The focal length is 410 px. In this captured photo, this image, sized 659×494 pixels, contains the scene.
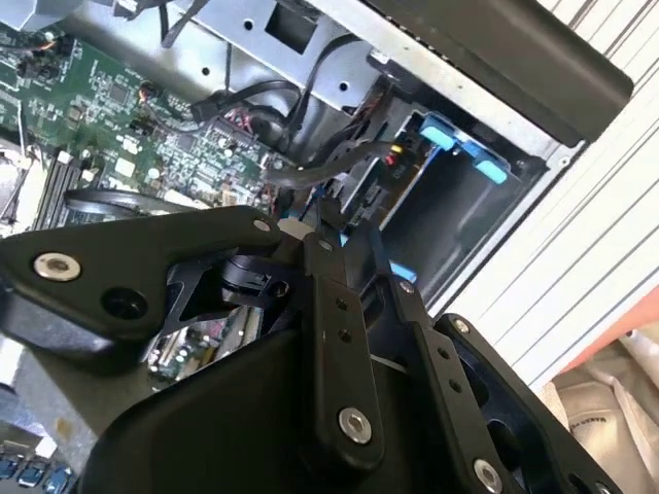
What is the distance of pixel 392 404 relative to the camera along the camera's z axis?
0.264 ft

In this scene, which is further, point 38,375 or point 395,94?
point 395,94

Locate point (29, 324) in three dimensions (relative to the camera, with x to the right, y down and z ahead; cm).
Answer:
(-4.6, 1.2, 6.2)

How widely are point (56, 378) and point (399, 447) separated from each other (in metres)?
0.057

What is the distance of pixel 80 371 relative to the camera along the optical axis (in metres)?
0.064

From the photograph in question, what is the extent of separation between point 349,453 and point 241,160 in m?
0.300

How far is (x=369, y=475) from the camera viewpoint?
62 millimetres

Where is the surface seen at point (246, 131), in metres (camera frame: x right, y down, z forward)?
(-0.064, -0.090, 0.318)

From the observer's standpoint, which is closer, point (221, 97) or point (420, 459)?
point (420, 459)

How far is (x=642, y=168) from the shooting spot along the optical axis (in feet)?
1.178

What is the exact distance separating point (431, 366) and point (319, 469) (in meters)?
0.034

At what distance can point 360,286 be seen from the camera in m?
0.130

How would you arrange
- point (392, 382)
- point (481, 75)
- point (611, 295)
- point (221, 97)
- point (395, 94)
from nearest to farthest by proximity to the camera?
point (392, 382), point (481, 75), point (395, 94), point (221, 97), point (611, 295)

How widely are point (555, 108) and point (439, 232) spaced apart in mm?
104

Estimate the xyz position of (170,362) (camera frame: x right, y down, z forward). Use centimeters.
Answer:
(-16.2, 12.0, 41.7)

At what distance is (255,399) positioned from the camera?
6.9 centimetres

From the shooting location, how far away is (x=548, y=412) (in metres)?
0.093

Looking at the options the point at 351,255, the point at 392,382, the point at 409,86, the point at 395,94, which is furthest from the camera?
the point at 395,94

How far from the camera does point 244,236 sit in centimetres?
10.3

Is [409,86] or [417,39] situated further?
[409,86]

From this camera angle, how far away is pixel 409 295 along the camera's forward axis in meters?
0.119

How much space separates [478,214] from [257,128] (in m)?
0.182

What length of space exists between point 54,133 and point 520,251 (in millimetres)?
423
